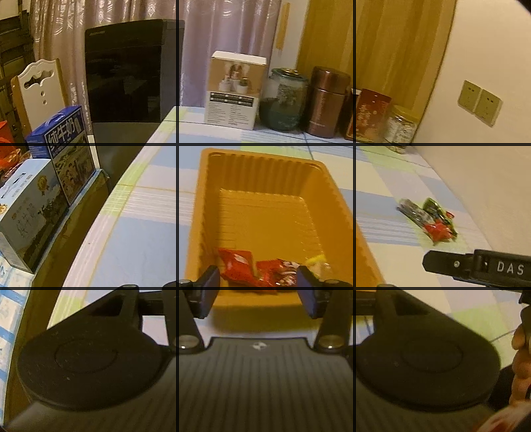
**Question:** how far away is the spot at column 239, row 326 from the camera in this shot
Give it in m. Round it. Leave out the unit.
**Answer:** 0.25

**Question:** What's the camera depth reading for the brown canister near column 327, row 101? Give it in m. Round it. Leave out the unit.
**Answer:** 0.61

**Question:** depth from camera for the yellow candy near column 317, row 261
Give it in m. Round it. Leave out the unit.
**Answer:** 0.32

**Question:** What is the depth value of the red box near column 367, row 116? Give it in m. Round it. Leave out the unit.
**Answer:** 0.64

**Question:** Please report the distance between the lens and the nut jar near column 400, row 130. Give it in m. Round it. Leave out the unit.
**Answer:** 0.66

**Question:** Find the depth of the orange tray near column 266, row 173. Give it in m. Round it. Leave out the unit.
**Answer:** 0.42

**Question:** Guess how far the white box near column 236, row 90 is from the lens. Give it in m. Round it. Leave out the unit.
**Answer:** 0.55

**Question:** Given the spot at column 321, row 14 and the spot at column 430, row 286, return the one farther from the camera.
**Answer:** spot at column 321, row 14

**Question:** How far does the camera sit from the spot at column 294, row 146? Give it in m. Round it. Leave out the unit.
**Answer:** 0.60

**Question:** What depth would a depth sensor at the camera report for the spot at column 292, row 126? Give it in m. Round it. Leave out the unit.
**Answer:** 0.65

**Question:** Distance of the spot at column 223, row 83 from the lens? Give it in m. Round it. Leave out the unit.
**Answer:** 0.54

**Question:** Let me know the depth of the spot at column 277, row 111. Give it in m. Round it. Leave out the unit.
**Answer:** 0.62

